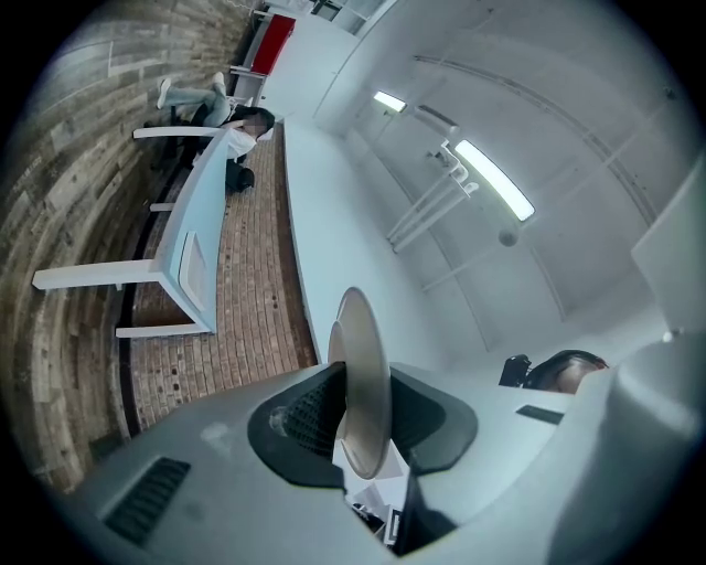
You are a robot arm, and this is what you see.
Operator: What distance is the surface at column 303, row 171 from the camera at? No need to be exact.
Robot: Estimated at 210 centimeters.
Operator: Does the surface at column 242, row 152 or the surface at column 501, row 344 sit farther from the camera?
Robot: The farther one is the surface at column 501, row 344.
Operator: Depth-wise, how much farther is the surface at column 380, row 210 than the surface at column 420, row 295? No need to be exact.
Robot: Looks like 53 centimeters.
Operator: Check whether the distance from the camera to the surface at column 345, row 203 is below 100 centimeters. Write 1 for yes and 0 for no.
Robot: 0
